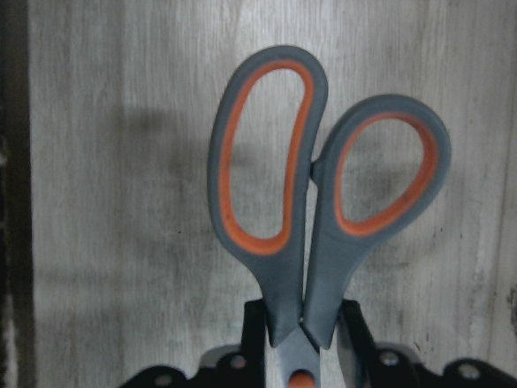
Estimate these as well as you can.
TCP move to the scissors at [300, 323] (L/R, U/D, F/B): 0.001 m left, 0.005 m up, 0.010 m back
